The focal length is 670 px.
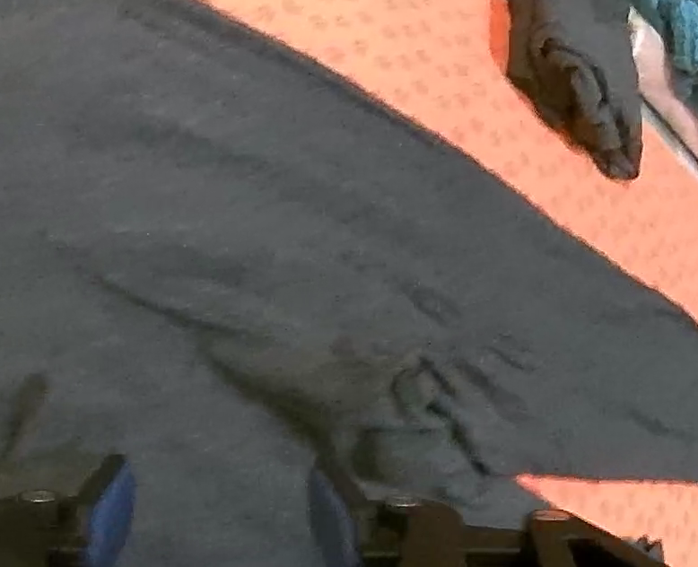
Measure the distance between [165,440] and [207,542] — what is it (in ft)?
0.127

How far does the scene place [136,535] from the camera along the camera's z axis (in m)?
0.201

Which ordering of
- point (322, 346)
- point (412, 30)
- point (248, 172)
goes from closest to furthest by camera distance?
1. point (322, 346)
2. point (248, 172)
3. point (412, 30)

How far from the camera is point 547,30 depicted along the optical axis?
431 mm

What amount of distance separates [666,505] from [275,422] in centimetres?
33.2

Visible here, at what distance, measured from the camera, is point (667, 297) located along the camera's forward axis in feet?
1.538

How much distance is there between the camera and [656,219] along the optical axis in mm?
546

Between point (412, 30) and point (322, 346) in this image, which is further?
point (412, 30)

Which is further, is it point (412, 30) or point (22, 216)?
point (412, 30)

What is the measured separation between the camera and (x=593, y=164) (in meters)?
0.499

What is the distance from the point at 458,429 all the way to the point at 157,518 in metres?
0.132

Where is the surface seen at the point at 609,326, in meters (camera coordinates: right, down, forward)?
(0.173, 0.026, 0.419)

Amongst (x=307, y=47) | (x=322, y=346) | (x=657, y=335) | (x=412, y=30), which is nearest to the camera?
(x=322, y=346)

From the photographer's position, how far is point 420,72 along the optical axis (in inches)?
15.60

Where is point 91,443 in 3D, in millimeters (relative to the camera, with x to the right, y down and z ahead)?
(-82, 52, 201)

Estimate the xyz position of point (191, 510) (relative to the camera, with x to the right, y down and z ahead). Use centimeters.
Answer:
(-5.2, 7.8, 21.6)

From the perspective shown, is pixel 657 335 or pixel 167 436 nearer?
pixel 167 436

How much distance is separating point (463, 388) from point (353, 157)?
12.1cm

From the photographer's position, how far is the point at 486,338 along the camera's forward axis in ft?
1.106

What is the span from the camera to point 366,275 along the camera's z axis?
0.292 meters

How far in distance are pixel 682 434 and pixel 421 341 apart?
11.63 inches

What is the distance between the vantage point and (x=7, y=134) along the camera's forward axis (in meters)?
0.214

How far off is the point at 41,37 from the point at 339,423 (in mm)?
192
